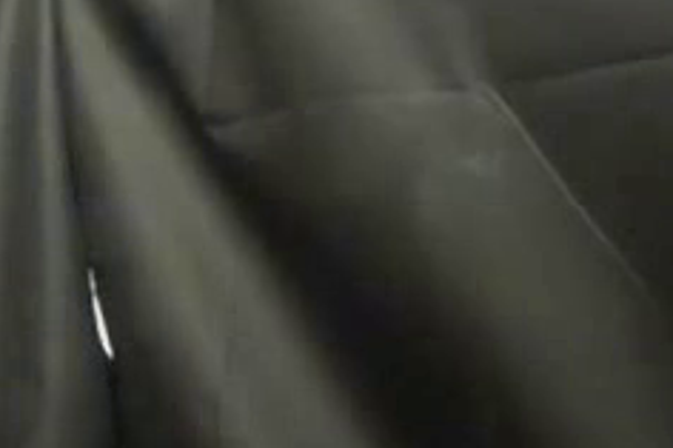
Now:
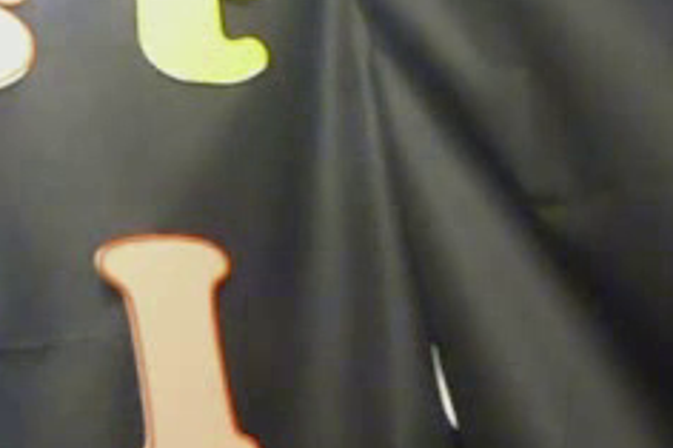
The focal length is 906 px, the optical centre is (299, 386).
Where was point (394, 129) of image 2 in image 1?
[69, 46]
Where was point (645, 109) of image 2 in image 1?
[330, 26]
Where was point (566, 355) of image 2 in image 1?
[224, 276]
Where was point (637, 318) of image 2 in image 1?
[302, 236]
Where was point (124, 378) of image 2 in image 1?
out of view
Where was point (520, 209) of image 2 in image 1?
[187, 129]
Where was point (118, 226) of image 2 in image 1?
out of view
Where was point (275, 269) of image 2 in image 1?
out of view
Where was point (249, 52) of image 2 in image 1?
out of view
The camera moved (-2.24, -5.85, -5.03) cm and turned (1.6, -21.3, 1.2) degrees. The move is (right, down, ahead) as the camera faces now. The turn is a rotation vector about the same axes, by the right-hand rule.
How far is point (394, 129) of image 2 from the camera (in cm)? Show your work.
Match in image 1: (69, 46)
Lens distortion: too large to triangulate
Depth ≈ 105.5 cm
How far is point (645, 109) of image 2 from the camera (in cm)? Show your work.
Match in image 1: (330, 26)
Lens distortion: too large to triangulate
Depth ≈ 74.3 cm
